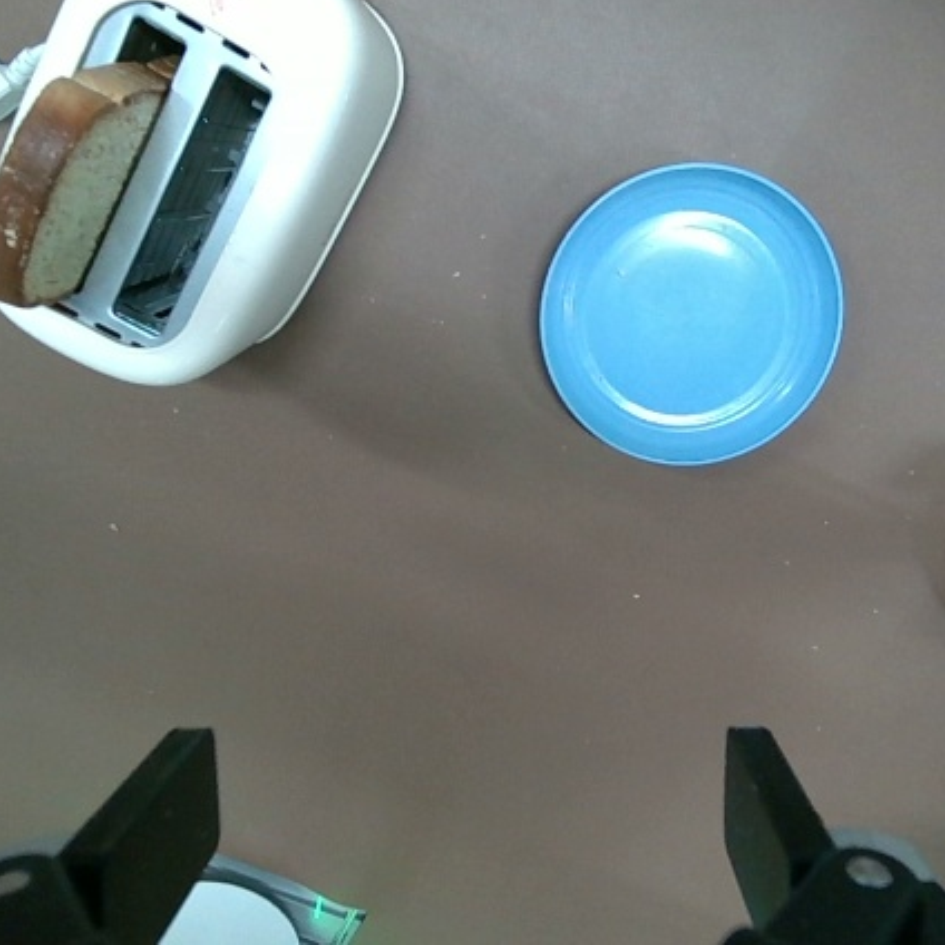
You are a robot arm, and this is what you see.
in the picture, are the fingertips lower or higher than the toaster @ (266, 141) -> lower
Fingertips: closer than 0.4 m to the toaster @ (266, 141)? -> yes
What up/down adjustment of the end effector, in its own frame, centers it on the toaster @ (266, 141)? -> up by 0.168 m
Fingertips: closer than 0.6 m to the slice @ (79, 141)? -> yes
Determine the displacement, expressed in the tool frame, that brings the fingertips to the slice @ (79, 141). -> left by 0.161 m, up by 0.153 m, forward by 0.175 m
